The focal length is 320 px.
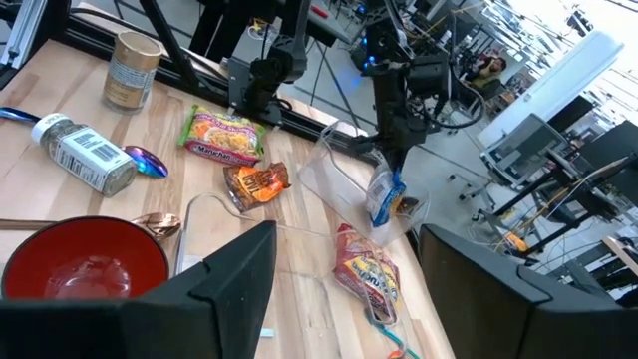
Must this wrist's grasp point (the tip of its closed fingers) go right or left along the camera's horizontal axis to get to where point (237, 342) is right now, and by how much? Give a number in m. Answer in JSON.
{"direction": "left", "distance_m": 0.028}

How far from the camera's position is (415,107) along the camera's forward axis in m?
0.574

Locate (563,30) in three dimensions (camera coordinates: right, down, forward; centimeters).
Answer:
(346.5, -213.4, 454.2)

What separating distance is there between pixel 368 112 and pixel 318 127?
3.338 m

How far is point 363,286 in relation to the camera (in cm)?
50.4

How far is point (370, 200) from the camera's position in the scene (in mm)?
670

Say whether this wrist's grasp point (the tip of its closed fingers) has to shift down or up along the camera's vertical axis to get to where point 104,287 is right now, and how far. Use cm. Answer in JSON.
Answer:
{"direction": "down", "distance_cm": 8.0}

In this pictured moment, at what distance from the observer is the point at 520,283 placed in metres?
0.065

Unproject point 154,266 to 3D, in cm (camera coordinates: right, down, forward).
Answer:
(-15.9, 8.3, 31.0)

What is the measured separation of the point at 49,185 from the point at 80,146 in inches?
2.17

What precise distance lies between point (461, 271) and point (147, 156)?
1.552 feet

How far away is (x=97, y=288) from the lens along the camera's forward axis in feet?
0.962

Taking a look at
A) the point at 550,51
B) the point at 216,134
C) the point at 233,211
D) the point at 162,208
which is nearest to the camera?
the point at 162,208

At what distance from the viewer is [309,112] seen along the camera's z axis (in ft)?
2.910

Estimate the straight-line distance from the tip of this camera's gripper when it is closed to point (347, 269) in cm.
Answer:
42.0

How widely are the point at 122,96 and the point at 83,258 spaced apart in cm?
28.3

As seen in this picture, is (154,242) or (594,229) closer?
(154,242)

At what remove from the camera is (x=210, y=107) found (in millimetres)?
649

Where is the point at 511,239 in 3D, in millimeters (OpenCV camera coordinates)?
(1985, 606, 3312)

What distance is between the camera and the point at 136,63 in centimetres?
45.2

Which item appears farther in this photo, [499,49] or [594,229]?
[499,49]

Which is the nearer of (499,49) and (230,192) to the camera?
(230,192)

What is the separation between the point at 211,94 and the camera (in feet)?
2.139

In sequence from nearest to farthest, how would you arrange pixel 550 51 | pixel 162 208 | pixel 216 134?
1. pixel 162 208
2. pixel 216 134
3. pixel 550 51

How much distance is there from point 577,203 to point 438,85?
11.261 feet

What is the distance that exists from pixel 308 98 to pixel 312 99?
0.188 feet

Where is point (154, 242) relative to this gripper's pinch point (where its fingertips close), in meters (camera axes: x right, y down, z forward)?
(-0.173, 0.042, 0.208)
